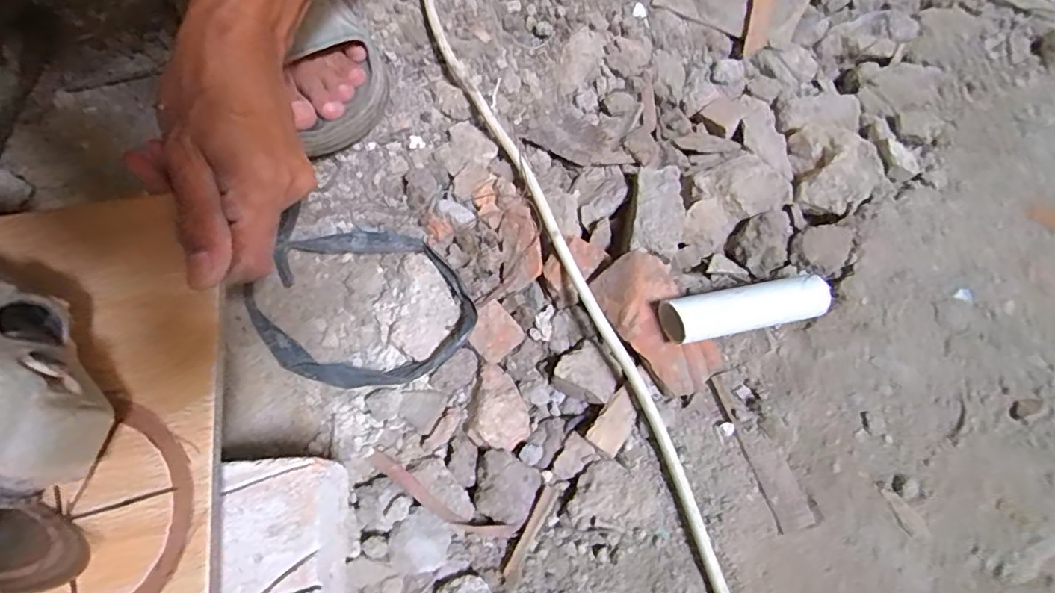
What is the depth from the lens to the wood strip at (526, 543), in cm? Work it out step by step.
Edge pixels: (555, 485), (504, 587)
Physical size parallel to the image plane ~ 7.6 cm
Size in pixels = sqrt((555 - 504)**2 + (587 - 485)**2) = 114 px
Focal length ~ 550 px
Depth = focal length * physical size / size in pixels = 550 * 7.6 / 114 = 36.7 cm
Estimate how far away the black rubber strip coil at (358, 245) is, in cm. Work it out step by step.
Edge pixels: (246, 283), (461, 348)
Physical size parallel to the image plane ~ 16.3 cm
Size in pixels = sqrt((461 - 246)**2 + (348 - 283)**2) = 225 px
Depth = focal length * physical size / size in pixels = 550 * 16.3 / 225 = 39.8 cm
